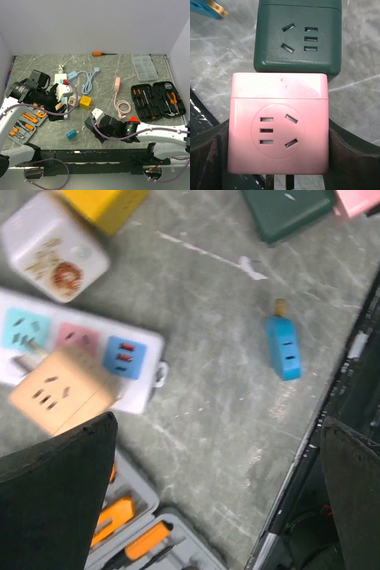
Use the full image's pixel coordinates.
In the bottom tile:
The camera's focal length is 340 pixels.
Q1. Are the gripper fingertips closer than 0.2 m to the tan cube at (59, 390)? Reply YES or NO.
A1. YES.

